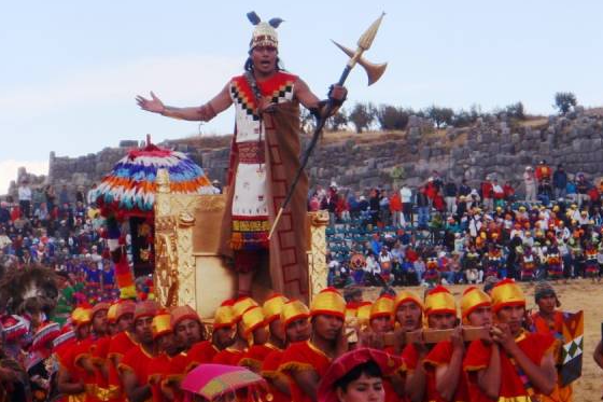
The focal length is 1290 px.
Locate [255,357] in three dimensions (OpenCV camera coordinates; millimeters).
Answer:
(-308, 1052, 8686)

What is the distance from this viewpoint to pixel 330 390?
217 inches

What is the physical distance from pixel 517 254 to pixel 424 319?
22.0m

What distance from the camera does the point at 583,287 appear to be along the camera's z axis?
2750 cm

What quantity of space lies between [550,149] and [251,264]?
121ft

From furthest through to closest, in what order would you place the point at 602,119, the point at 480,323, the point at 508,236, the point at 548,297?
the point at 602,119, the point at 508,236, the point at 548,297, the point at 480,323

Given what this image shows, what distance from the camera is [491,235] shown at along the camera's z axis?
31.8m

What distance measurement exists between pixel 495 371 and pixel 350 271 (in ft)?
80.4

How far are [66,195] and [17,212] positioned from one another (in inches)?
179

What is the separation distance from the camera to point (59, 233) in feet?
137

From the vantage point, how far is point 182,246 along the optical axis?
1157cm

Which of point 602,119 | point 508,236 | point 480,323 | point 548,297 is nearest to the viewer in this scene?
point 480,323

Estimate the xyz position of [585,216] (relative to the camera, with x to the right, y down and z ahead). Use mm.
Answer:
(7244, 385, 32972)

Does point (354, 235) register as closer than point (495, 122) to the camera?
Yes

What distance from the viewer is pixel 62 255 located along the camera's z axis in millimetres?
37051

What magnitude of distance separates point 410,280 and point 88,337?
787 inches

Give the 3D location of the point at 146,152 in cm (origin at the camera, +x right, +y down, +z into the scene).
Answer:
(-156, -49, 1298)

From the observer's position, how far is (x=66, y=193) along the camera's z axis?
47.1 m

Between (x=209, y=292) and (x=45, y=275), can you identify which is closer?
(x=209, y=292)

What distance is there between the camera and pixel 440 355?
767cm

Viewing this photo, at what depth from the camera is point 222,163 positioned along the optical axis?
51.0 meters

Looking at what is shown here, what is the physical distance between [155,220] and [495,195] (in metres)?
26.6

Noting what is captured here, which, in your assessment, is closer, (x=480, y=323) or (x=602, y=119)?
(x=480, y=323)
